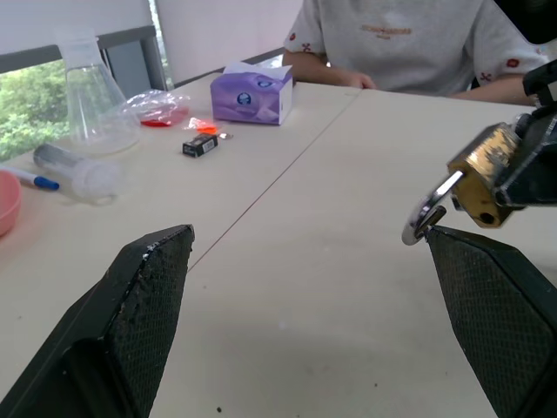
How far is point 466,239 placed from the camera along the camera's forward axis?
0.273ft

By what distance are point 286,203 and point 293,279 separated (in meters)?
0.112

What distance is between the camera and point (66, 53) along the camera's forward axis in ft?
1.420

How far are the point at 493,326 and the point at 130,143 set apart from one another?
1.724 feet

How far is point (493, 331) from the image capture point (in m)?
0.071

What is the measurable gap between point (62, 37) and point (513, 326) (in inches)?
21.24

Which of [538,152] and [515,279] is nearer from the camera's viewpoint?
[515,279]

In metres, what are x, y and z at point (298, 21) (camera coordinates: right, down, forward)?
(0.053, -0.510, 0.913)

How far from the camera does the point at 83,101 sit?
0.456 meters

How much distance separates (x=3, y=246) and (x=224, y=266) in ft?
0.760

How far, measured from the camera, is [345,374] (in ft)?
0.707

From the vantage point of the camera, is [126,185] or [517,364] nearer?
[517,364]

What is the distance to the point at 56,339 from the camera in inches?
2.24

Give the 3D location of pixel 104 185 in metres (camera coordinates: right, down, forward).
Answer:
(-0.203, -0.031, 0.397)

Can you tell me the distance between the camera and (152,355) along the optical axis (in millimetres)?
72

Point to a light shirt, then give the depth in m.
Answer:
[410,43], 0.779 m

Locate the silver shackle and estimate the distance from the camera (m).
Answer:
(424, 214), 0.108 m

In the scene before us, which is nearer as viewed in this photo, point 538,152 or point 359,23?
point 538,152

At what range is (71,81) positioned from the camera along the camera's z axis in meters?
0.446
